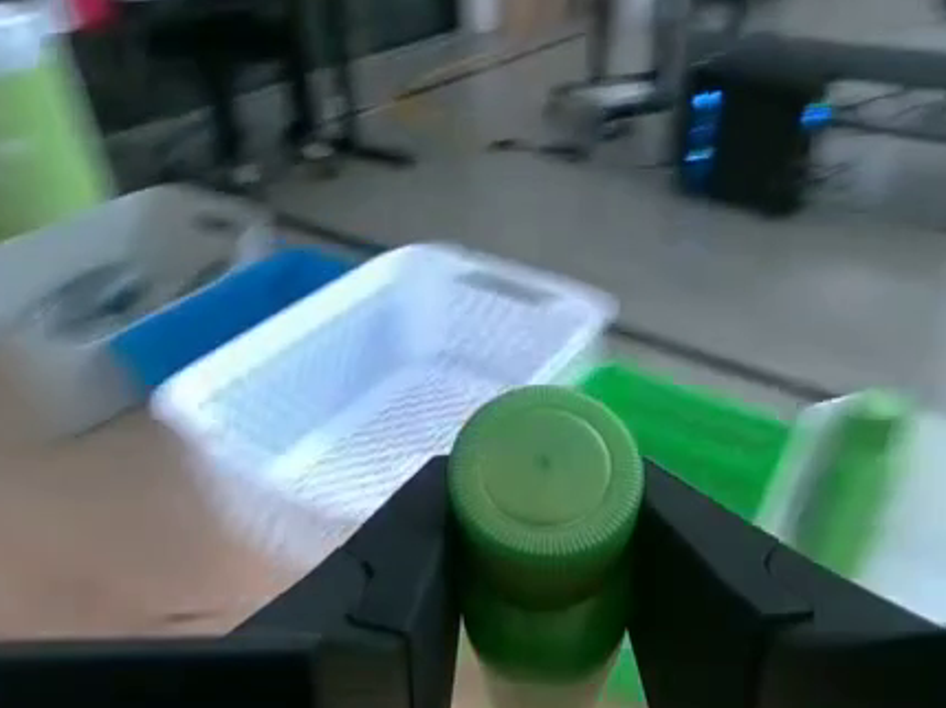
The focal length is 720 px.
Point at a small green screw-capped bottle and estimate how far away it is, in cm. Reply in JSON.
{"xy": [546, 465], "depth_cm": 8.2}
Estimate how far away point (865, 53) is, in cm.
245.8
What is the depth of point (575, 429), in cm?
8.4
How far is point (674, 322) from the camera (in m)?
2.110
